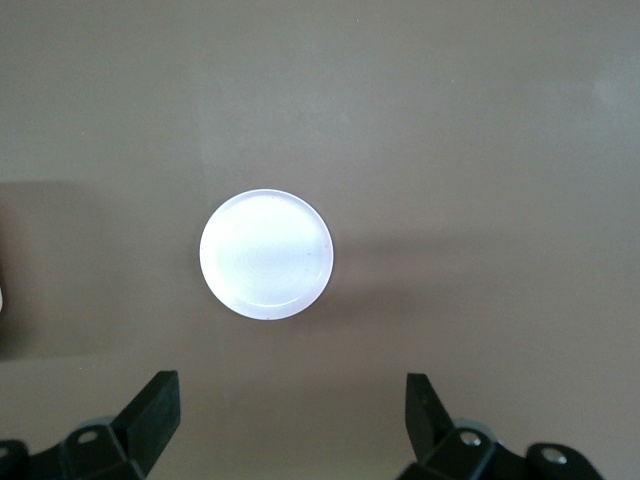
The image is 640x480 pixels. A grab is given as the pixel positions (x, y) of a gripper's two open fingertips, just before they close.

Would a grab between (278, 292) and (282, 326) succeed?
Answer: Yes

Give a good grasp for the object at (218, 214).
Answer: [[212, 194], [241, 224]]

